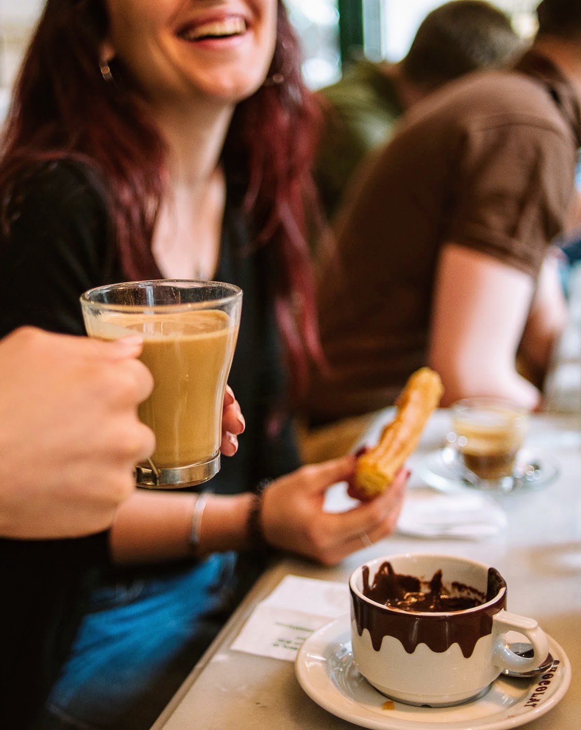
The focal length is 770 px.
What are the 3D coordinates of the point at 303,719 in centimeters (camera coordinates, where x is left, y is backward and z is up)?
(-1, -52, -24)

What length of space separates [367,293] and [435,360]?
0.32 m

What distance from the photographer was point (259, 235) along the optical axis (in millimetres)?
1269

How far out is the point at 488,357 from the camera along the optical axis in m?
1.42

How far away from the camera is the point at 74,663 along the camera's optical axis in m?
0.87

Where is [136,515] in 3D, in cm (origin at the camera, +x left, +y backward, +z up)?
(18, -90, -18)

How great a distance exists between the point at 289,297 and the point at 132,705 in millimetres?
739

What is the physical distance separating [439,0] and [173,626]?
3690mm

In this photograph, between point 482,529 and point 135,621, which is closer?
point 482,529

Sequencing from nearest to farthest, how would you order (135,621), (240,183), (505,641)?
(505,641)
(135,621)
(240,183)

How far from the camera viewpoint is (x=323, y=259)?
6.70ft

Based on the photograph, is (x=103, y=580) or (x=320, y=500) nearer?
(x=320, y=500)

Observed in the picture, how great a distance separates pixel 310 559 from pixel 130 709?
23 cm

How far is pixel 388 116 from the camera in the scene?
3018 mm

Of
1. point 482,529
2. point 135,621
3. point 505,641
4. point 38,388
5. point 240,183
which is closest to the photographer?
point 38,388

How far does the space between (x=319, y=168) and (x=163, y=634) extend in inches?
92.3

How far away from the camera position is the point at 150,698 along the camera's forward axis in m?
0.78

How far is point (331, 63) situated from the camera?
4316 millimetres

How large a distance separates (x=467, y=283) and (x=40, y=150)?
2.65 ft

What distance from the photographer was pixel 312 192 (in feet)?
4.66

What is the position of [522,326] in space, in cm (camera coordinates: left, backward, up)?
(-54, -179, 9)

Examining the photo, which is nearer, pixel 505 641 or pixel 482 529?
pixel 505 641

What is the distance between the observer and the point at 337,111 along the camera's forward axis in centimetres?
289
